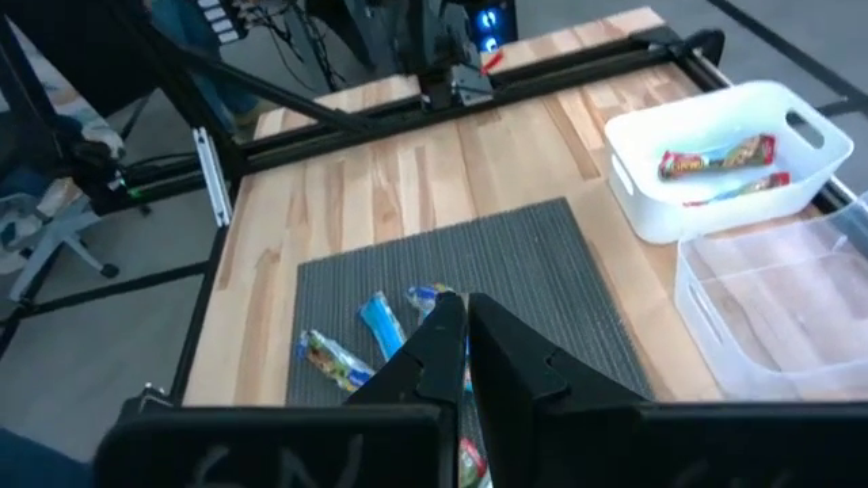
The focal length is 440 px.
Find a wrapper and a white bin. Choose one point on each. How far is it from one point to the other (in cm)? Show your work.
Wrapper: pixel (752, 153), depth ~ 49.4 cm
White bin: pixel (700, 124), depth ~ 50.9 cm
Difference across the image ~ 6.2 cm
Depth difference = 50.9 - 49.4 = 1.5 cm
Total distance = sqrt(difference across the image**2 + depth difference**2) = sqrt(6.2**2 + 1.5**2) = 6.4 cm
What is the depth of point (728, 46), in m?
2.038
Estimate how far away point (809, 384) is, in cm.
33.8
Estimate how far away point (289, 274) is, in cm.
58.1
